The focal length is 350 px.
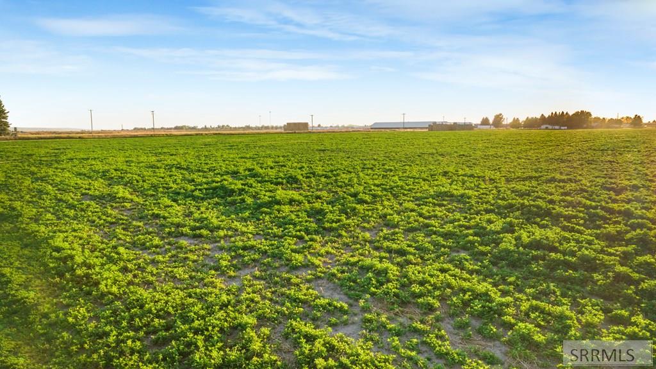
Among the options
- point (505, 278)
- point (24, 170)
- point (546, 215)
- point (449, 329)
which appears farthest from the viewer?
point (24, 170)

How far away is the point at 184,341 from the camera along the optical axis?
8.10m

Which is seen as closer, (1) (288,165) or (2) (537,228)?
(2) (537,228)

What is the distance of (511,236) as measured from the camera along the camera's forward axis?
42.9 ft

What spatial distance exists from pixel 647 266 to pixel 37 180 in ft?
102

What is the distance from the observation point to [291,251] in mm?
12758

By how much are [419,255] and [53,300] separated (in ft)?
35.9

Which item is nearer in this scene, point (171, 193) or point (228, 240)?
point (228, 240)

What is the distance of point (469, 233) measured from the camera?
13.6 m

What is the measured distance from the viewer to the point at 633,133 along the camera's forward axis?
147 ft

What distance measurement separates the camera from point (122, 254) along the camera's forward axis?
1246cm

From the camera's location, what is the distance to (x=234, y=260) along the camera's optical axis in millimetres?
12141

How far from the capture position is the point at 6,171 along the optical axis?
1046 inches

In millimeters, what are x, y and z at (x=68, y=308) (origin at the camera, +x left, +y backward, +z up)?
(6901, -9422, -3302)

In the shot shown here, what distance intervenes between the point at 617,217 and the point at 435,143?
29777 millimetres

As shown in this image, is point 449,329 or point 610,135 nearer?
point 449,329

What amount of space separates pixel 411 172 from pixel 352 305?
1586 centimetres

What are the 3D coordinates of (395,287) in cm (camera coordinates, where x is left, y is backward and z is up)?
(-195, -1021, -295)

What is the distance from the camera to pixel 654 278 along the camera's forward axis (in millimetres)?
9852

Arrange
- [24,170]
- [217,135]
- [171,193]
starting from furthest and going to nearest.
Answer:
[217,135] → [24,170] → [171,193]

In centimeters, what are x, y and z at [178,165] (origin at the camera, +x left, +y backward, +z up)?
(1182, -2803, 152)

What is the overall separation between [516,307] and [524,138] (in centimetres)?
4354

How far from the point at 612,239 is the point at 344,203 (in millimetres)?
10623
